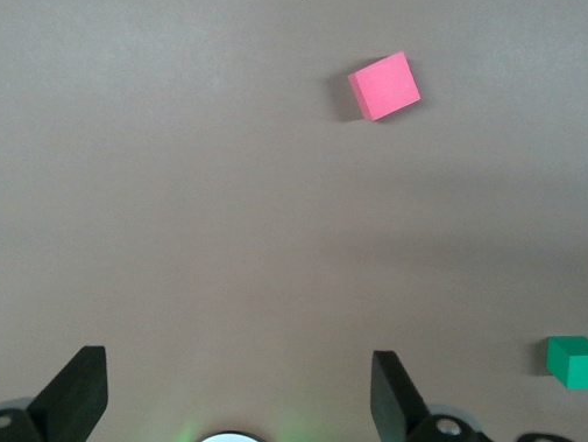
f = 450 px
[request] Between the green cube near <575, 363> and the red cube near <385, 88>, what's closest to the camera? Use a full sentence.
[reply] Between the green cube near <575, 363> and the red cube near <385, 88>, the one more in the foreground is the red cube.
[request] What depth would a depth sensor at the camera report for pixel <309, 169>? Use a full sentence.
[reply] Pixel <309, 169> lies at roughly 601 millimetres from the camera.
[request] Is pixel <256, 356> or pixel <89, 50> the nearer one? Use a full sentence.
[reply] From the camera's viewpoint, the closer of pixel <256, 356> and pixel <89, 50> is pixel <89, 50>.
[request] Camera-to-pixel <306, 273> range? Use a full sentence.
[reply] Pixel <306, 273> sits 639 millimetres from the camera.
[request] Estimate the camera's range to pixel <57, 262>. Use a full sentence.
[reply] The distance from the camera to pixel <57, 262> comes out to 635 millimetres.
[request] How far apart are the red cube near <385, 88> and pixel <57, 262> in real space, point to point? Use a full sentence.
[reply] A straight line from the red cube near <385, 88> to pixel <57, 262> would be 509 millimetres long.
